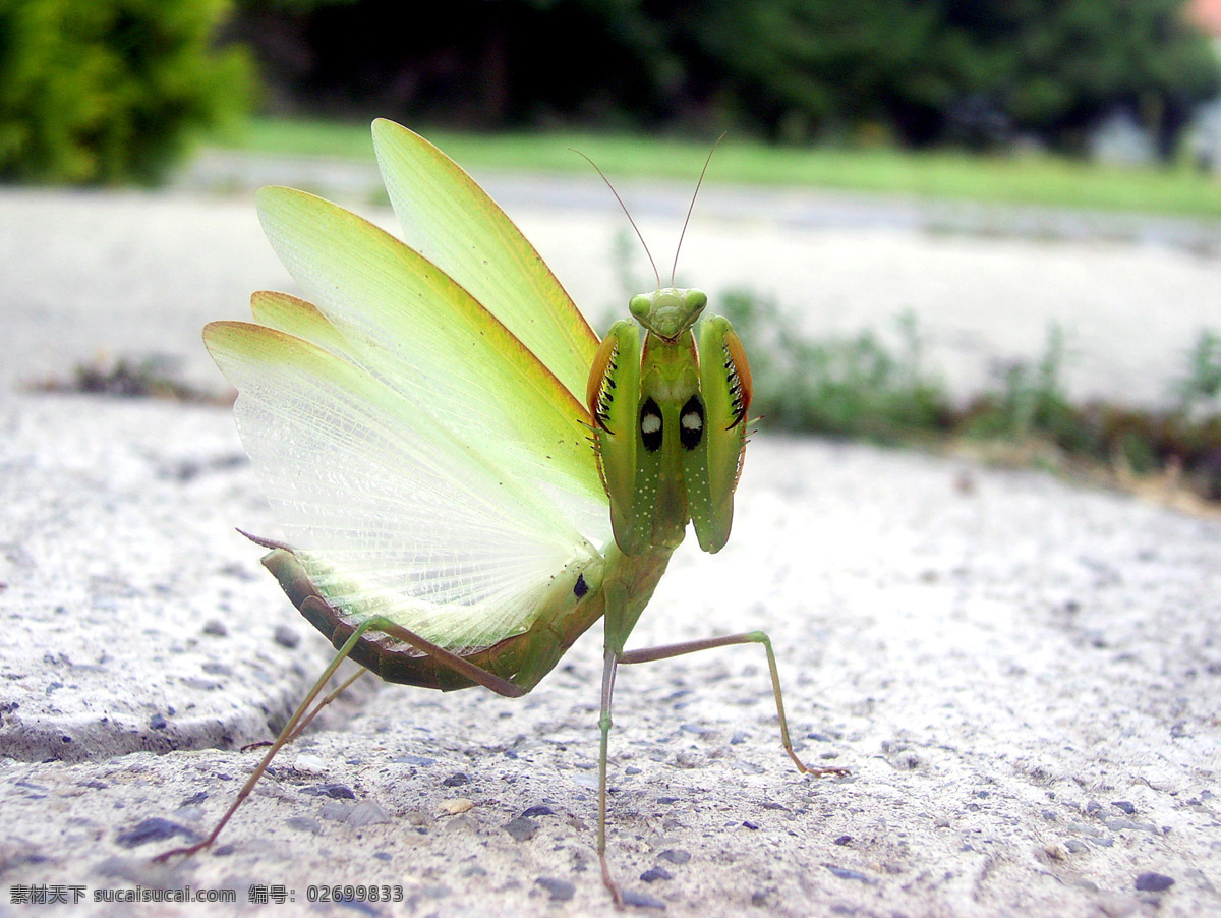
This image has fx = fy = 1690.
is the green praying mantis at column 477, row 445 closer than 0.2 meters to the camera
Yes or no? yes
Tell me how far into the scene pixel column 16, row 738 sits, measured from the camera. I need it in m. 0.135 meters
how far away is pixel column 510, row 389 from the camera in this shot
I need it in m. 0.137 meters
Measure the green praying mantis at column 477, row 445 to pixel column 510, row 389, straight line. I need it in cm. 0.6 centimeters
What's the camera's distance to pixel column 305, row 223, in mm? 133 millimeters
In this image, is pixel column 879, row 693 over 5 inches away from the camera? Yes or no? yes
